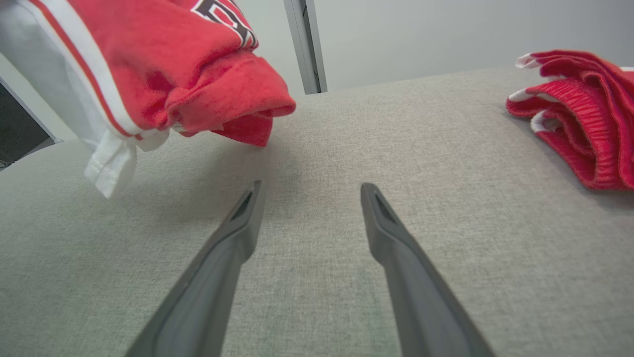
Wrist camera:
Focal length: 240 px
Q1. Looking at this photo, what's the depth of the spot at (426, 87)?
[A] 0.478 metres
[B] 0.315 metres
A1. B

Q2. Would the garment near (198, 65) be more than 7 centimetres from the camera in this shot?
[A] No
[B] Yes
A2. B

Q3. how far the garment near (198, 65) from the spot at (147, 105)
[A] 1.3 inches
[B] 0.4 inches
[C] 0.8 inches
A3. A

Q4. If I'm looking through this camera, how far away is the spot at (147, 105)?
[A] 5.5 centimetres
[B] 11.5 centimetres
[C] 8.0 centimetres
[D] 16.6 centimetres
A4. B

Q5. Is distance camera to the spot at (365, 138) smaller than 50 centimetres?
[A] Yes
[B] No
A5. A

